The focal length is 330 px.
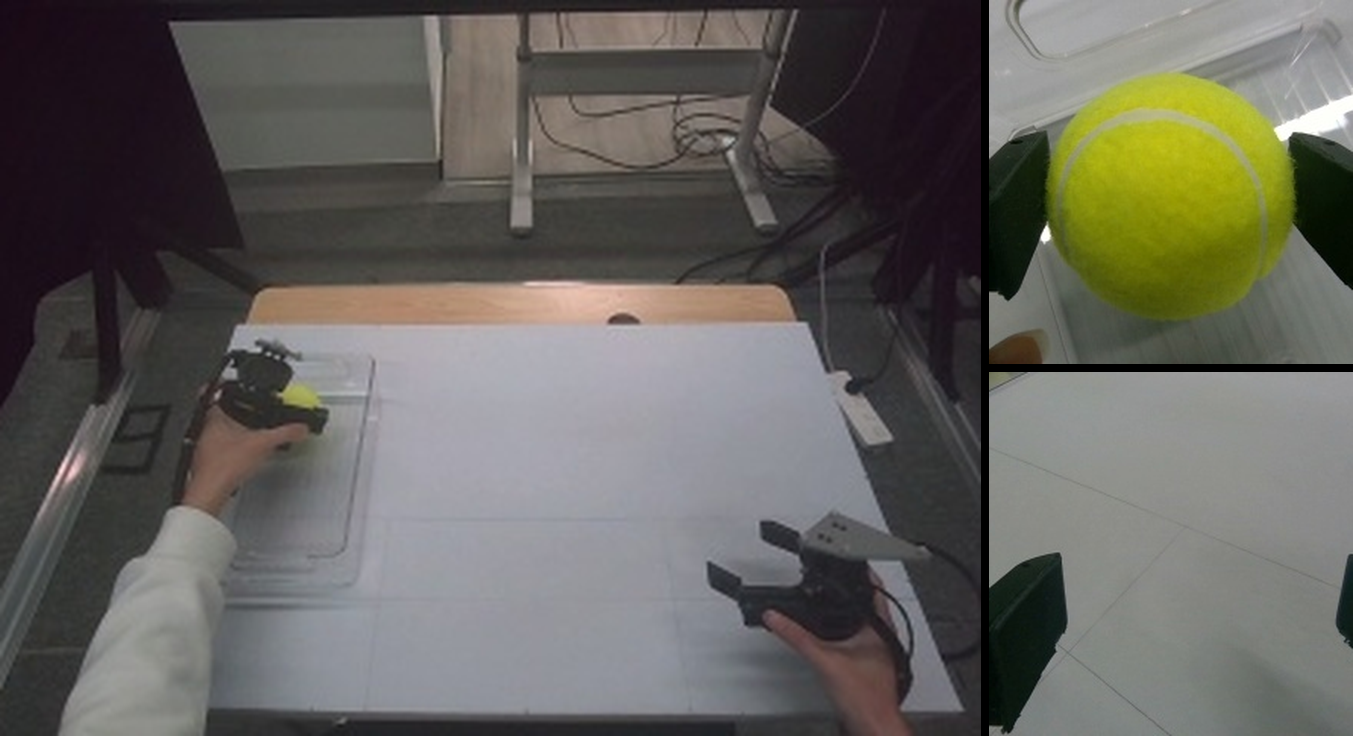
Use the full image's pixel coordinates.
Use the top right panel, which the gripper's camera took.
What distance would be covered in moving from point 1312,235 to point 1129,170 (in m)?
0.06

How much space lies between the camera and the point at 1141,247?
7.7 centimetres

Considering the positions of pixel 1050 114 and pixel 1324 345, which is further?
pixel 1050 114

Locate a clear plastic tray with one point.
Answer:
(1053, 35)

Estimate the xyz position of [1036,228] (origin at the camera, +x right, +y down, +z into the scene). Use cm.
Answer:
(-3.7, 1.3, 8.9)

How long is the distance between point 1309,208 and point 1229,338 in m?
0.05

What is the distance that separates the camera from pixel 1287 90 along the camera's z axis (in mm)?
135

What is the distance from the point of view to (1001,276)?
0.242 feet

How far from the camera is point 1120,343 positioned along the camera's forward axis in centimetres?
11.4

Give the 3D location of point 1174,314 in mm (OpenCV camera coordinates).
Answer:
(1, 34, 85)

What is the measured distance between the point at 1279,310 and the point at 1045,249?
8.7cm

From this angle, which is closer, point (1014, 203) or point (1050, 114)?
point (1014, 203)

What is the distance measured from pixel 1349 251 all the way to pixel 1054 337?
9.8 centimetres

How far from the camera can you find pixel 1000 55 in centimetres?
14.5

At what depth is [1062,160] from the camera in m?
0.08

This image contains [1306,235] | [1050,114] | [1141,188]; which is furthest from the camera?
[1050,114]

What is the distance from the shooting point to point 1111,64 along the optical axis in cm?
13.8

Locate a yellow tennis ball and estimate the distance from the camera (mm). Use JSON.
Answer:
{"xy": [1167, 197], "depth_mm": 74}

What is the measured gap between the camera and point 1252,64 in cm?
13.7
